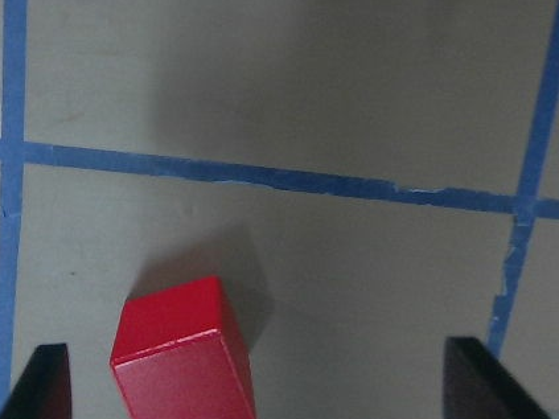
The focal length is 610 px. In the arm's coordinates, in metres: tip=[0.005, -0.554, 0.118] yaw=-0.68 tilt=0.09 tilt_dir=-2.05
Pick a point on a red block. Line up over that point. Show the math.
Red block: pixel (179, 360)
Going straight down, the gripper lands at: (228, 205)
Offset right in the picture ≈ -0.023 m
Offset up in the picture ≈ -0.049 m
Picture right, in the arm's axes = (cos(yaw), sin(yaw)) = (cos(-0.68), sin(-0.68)) = (0.778, -0.629)
Picture up, in the arm's axes = (-sin(yaw), cos(yaw)) = (0.629, 0.778)
Move = offset right × picture right + offset up × picture up = -0.023 × (0.778, -0.629) + (-0.049) × (0.629, 0.778) = (-0.049, -0.024) m
New position = tip + move = (0.005, -0.554) + (-0.049, -0.024) = (-0.044, -0.578) m
Distance to move = √((-0.049)² + (-0.024)²) = 0.055 m
Lined up before moving (within 0.02 m)? 0.055 ≥ 0.02, so no
